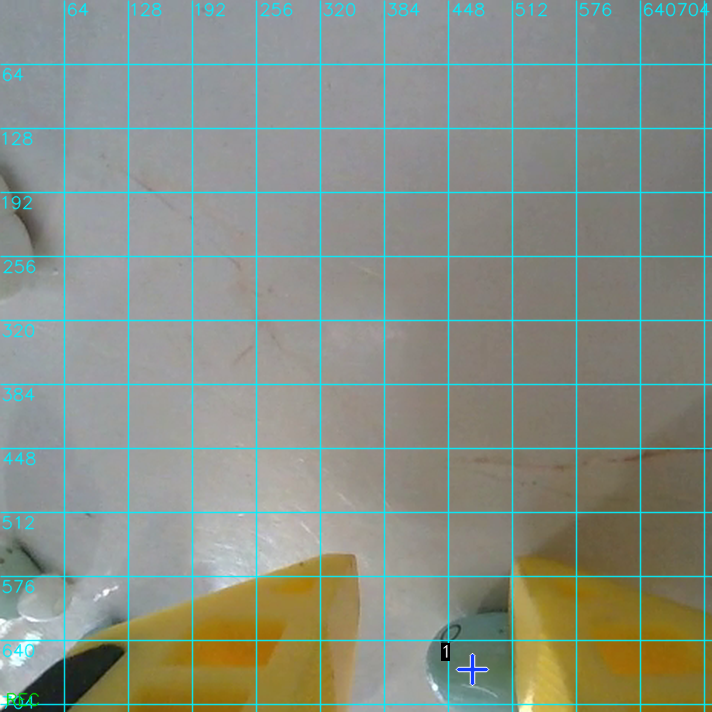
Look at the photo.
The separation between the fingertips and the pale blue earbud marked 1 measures 1.4 cm.
